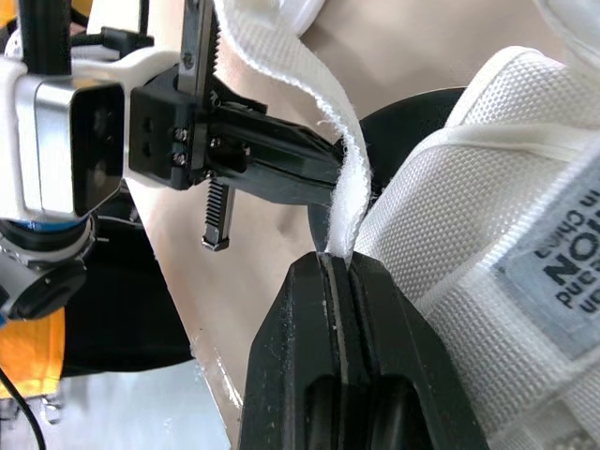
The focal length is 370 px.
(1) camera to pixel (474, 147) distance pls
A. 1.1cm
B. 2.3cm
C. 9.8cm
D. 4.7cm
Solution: C. 9.8cm
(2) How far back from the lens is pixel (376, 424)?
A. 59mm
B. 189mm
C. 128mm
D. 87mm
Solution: A. 59mm
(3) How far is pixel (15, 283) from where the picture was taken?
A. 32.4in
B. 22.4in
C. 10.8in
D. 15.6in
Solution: C. 10.8in
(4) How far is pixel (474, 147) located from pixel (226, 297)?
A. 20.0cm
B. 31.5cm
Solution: A. 20.0cm
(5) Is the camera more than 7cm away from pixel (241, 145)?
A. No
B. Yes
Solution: B. Yes
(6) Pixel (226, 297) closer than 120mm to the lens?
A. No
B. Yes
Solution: A. No
